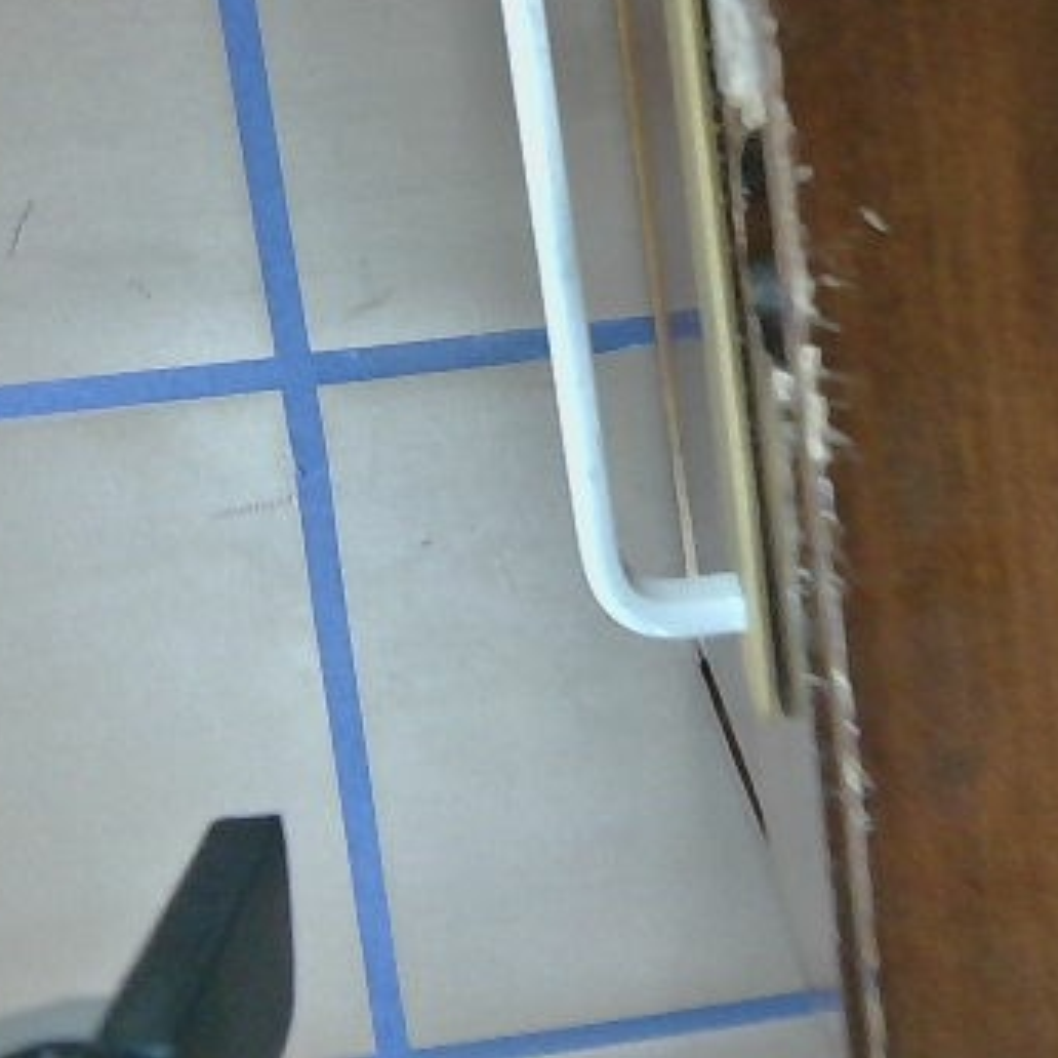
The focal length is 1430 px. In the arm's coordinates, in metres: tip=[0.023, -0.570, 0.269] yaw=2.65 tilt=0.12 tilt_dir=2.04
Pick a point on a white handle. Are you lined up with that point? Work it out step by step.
White handle: at (659, 607)
Where the gripper would land: (609, 518)
Error right in the picture: about 0.009 m
Error up in the picture: about -0.017 m
Picture right, in the arm's axes = (cos(yaw), sin(yaw)) = (cos(2.65), sin(2.65)) = (-0.882, 0.472)
Picture up, in the arm's axes = (-sin(yaw), cos(yaw)) = (-0.472, -0.882)
Move = error right * picture right + error up * picture up = 0.009 * (-0.882, 0.472) + (-0.017) * (-0.472, -0.882) = (0.000, 0.019) m
Goal = tip + move = (0.023, -0.570) + (0.000, 0.019) = (0.023, -0.551) m
Length of the move = sqrt(0.000^2 + 0.019^2) = 0.019 m
Lined up (within 0.02 m)? 0.019 < 0.02, so yes
